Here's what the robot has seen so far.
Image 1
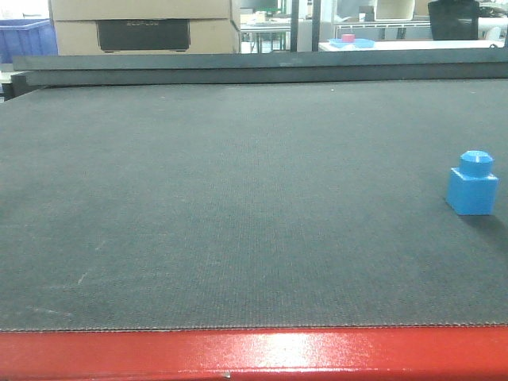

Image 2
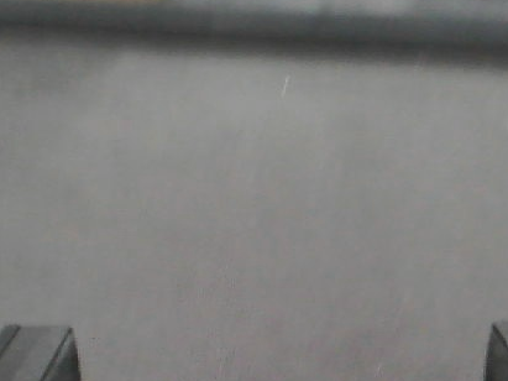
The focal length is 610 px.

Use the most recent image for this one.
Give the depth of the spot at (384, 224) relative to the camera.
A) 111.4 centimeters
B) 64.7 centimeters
B
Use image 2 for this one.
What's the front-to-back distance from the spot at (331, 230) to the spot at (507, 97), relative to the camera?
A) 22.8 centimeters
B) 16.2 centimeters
A
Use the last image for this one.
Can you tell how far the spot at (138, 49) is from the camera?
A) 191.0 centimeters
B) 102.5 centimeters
B
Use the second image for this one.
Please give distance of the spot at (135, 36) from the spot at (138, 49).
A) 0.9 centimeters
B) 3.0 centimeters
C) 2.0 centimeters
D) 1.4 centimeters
B
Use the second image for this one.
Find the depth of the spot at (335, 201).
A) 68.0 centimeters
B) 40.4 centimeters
A
